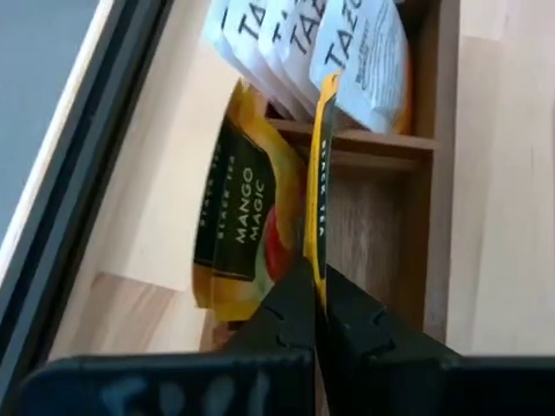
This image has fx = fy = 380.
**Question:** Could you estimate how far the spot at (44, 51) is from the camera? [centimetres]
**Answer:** about 127.7 cm

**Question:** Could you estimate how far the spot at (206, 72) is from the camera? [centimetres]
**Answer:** about 20.4 cm

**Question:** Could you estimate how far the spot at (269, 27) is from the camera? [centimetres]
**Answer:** about 11.9 cm

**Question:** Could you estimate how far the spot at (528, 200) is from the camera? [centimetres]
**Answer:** about 18.0 cm

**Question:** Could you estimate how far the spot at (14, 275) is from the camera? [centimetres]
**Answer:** about 16.5 cm

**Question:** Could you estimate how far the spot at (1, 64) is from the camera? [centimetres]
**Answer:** about 127.8 cm

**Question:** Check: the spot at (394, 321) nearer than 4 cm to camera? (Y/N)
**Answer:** N

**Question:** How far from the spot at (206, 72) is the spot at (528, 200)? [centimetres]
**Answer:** about 17.8 cm

